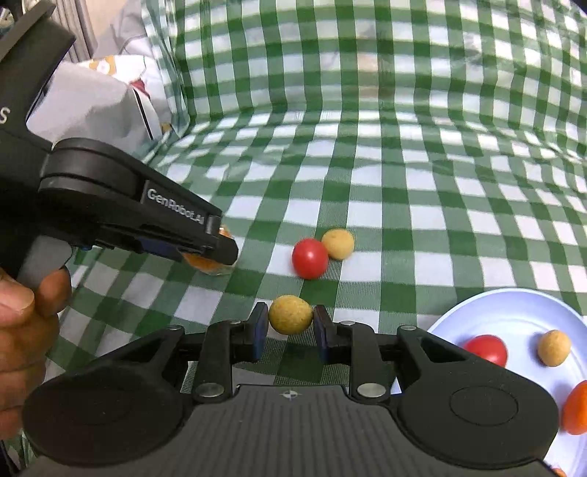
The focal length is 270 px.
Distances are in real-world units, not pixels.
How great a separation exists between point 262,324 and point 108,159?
8.8cm

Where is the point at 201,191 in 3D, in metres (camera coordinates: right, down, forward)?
(-0.106, -0.064, 0.308)

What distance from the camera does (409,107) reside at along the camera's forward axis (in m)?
0.386

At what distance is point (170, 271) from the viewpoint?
0.236m

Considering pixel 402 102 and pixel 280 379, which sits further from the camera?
pixel 402 102

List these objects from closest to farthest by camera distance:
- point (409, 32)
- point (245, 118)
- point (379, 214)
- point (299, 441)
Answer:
1. point (299, 441)
2. point (379, 214)
3. point (409, 32)
4. point (245, 118)

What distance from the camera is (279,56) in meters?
0.381

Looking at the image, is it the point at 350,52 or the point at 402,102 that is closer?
the point at 350,52

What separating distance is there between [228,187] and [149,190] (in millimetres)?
224

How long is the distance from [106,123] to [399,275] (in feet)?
1.391

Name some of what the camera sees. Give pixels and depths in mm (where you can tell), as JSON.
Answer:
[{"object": "red tomato", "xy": [309, 258], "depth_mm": 206}, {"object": "orange fruit", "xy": [576, 407]}, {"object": "grey-white bag", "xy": [99, 103], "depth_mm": 288}, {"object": "yellow ball fruit", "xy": [291, 315], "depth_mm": 133}, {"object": "pale blue plate", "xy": [514, 316], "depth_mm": 147}]

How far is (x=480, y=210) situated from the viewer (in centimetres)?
23.1

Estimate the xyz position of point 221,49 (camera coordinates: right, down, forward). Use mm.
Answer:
(-123, -345, 383)

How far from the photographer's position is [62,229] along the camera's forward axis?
0.279 ft

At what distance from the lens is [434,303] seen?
182 millimetres

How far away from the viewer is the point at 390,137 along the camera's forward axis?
33.8cm

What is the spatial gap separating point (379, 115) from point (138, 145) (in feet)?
1.298

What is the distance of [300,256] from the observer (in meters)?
0.209
